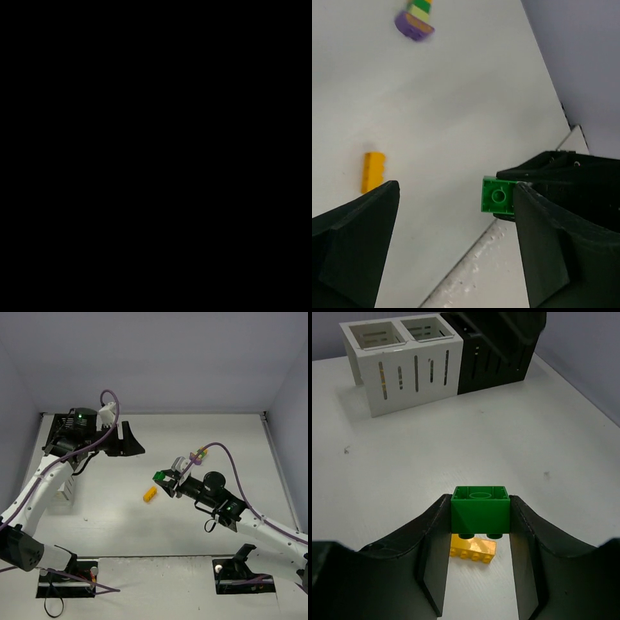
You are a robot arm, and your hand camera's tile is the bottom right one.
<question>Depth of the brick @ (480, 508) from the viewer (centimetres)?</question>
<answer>About 13.3 centimetres.</answer>
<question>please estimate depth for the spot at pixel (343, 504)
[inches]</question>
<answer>Roughly 15.1 inches.</answer>
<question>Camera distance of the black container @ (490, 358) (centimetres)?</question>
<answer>Somewhere near 52.7 centimetres.</answer>
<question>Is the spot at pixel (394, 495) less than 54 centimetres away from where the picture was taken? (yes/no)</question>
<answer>Yes</answer>
